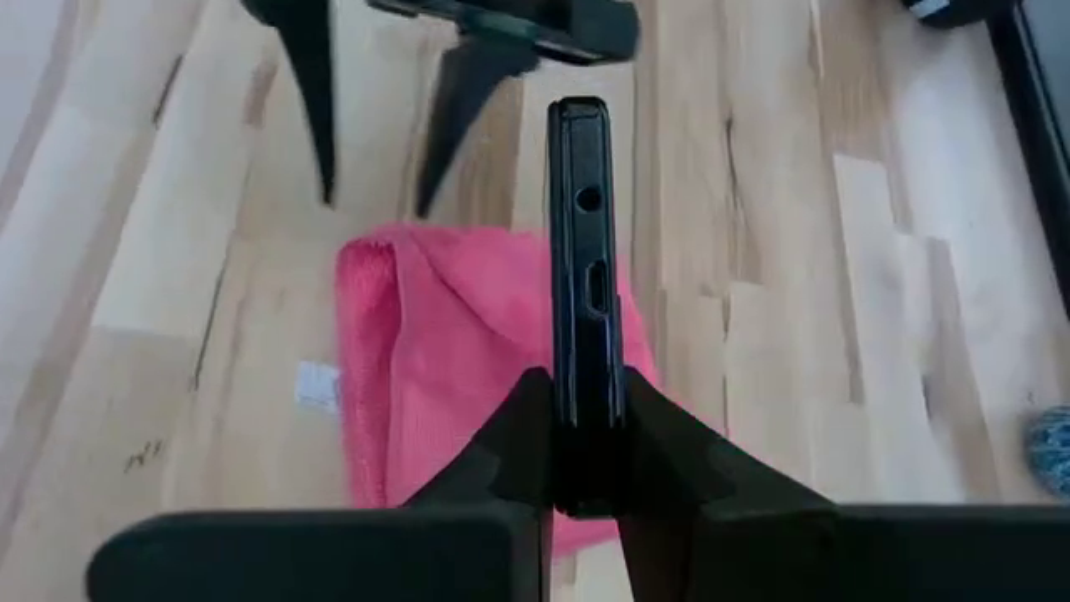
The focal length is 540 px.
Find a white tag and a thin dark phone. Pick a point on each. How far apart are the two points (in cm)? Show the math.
White tag: pixel (318, 395), depth: about 24.6 cm
Thin dark phone: pixel (589, 358), depth: about 8.4 cm
Offset across the image: about 11.1 cm
Depth offset = 24.6 - 8.4 = 16.2 cm
Distance = sqrt(offset across the image^2 + depth offset^2) = sqrt(11.1^2 + 16.2^2) = 19.6 cm
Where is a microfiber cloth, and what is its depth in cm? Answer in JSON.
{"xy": [440, 286], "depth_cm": 25.5}
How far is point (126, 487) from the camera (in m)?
0.216
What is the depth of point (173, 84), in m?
0.276
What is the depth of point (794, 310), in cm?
32.6
